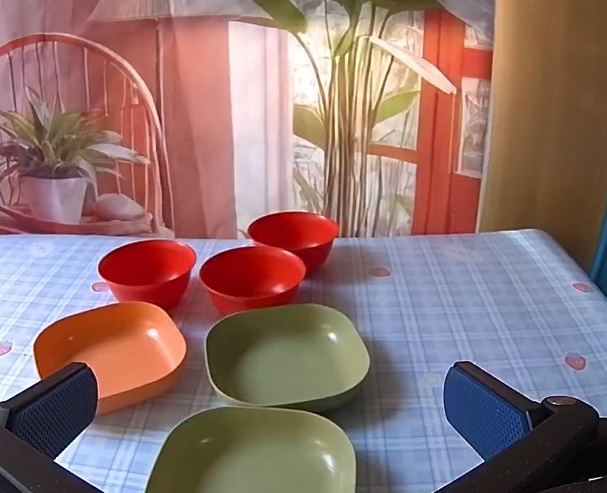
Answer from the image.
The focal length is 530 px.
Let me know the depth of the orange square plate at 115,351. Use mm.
521 mm
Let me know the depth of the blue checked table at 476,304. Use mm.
611 mm
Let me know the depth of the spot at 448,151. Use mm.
797 mm
